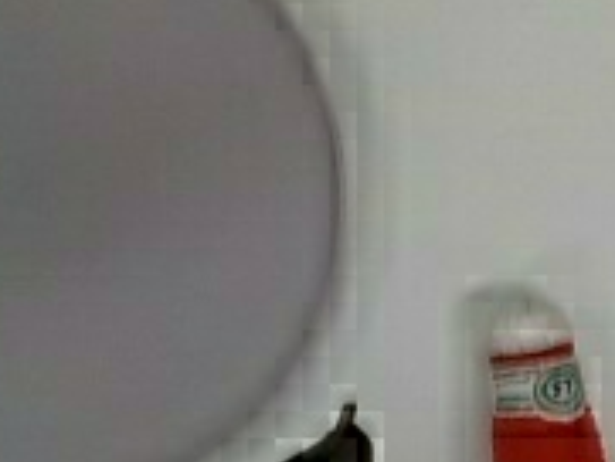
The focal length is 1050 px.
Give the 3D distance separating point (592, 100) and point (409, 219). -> 3.4 in
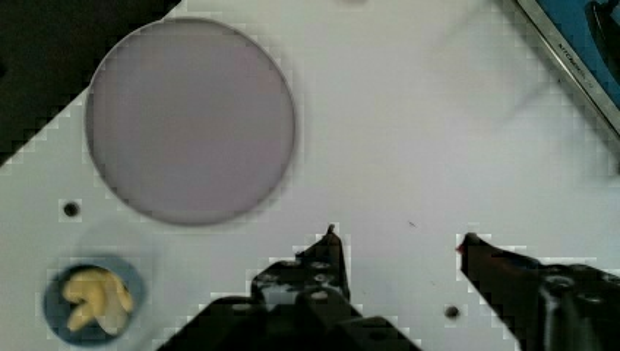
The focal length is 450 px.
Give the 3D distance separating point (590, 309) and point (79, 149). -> 22.6 in
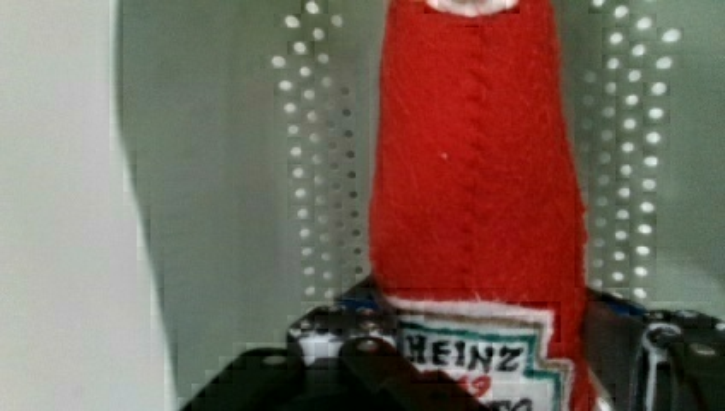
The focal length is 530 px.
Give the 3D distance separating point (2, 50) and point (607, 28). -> 8.1 in
